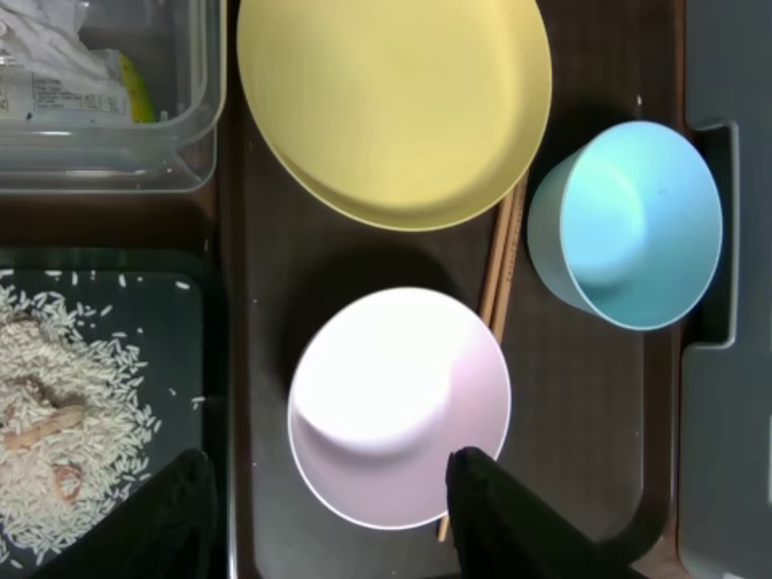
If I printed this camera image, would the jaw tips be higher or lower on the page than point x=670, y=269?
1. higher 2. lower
2. lower
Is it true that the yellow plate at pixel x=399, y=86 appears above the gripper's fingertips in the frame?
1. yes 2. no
1. yes
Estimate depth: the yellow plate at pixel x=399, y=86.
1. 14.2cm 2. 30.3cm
2. 30.3cm
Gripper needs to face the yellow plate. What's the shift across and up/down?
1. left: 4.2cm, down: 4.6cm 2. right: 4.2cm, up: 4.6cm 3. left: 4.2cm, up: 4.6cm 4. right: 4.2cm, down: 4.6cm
2. right: 4.2cm, up: 4.6cm
